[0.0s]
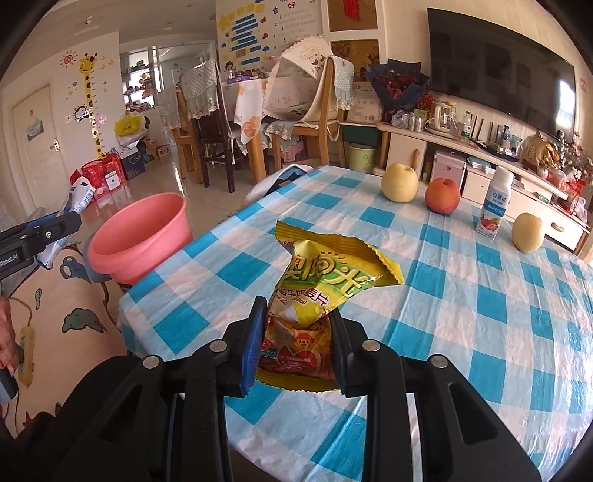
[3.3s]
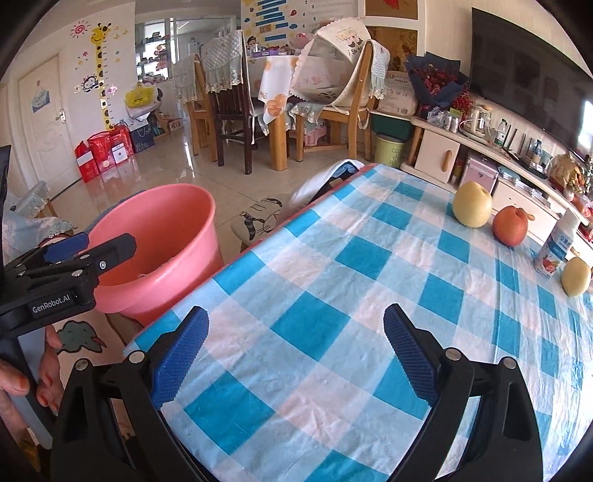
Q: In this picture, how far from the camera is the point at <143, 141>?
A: From the lens, the point at <143, 141> is about 2.177 meters away.
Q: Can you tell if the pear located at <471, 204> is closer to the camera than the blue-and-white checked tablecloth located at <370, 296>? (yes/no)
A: No.
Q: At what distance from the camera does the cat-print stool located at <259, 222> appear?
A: The z-distance from the camera to the cat-print stool located at <259, 222> is 0.630 meters.
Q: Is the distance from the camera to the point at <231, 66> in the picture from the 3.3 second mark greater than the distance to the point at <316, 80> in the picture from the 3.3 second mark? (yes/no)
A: No.
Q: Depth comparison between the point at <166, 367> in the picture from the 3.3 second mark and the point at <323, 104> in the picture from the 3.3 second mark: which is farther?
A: From the camera's viewpoint, the farther of the point at <166, 367> in the picture from the 3.3 second mark and the point at <323, 104> in the picture from the 3.3 second mark is the point at <323, 104> in the picture from the 3.3 second mark.
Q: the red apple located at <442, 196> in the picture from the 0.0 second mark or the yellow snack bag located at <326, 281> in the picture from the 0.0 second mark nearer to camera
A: Of the red apple located at <442, 196> in the picture from the 0.0 second mark and the yellow snack bag located at <326, 281> in the picture from the 0.0 second mark, the one in front from the camera's view is the yellow snack bag.
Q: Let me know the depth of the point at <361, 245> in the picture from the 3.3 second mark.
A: The camera is separated from the point at <361, 245> in the picture from the 3.3 second mark by 0.284 meters.
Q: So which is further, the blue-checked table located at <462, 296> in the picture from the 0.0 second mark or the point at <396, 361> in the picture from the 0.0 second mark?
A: Comparing the blue-checked table located at <462, 296> in the picture from the 0.0 second mark with the point at <396, 361> in the picture from the 0.0 second mark, the object at greater depth is the blue-checked table located at <462, 296> in the picture from the 0.0 second mark.
